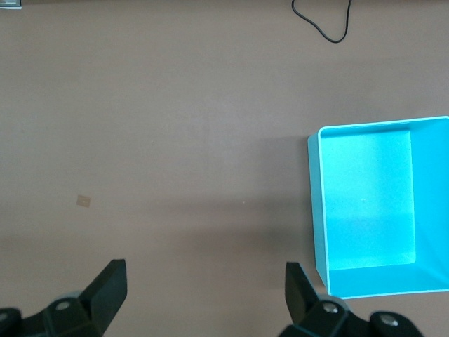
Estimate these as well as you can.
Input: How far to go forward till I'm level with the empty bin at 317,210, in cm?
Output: approximately 36.7 cm
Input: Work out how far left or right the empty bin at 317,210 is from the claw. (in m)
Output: right by 0.195 m
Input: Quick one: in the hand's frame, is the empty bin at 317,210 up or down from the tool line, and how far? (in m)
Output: down by 0.064 m
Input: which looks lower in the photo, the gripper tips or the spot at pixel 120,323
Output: the spot at pixel 120,323
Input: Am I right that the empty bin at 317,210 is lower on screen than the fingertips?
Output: no
